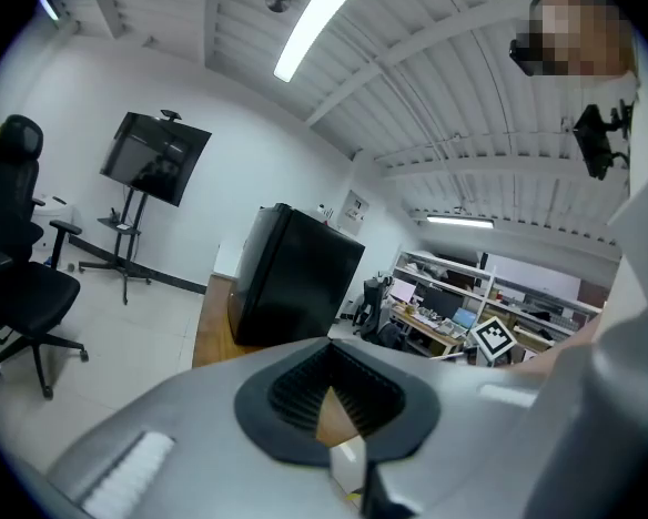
Tell me the distance between pixel x=438, y=289 and pixel x=367, y=145. Use feet. Reply in plain English.
Answer: The straight-line distance between pixel x=438, y=289 and pixel x=367, y=145 is 8.5 feet.
How much further from the camera does pixel x=393, y=272 appear to be than pixel x=231, y=281, in feet? Reply in plain English.
Answer: The additional distance from the camera to pixel x=393, y=272, beyond pixel x=231, y=281, is 8.6 feet.
Estimate depth: pixel x=317, y=223. Use feet. Reply in plain English.
Answer: Measured from the camera, pixel x=317, y=223 is 1.7 feet away.
Tell me how far into the scene pixel x=438, y=289 sits, measured from the camera. Use feet. Reply in plain English.
Answer: Pixel x=438, y=289 lies at roughly 7.8 feet from the camera.
Estimate how far from the lens pixel x=275, y=262 is. Use feet. Reply in plain English.
Answer: Relative to the camera, pixel x=275, y=262 sits at a depth of 1.6 feet.
depth from camera for pixel x=367, y=145
Use feet. Reply in plain English.
Answer: Pixel x=367, y=145 sits 7.5 feet from the camera.
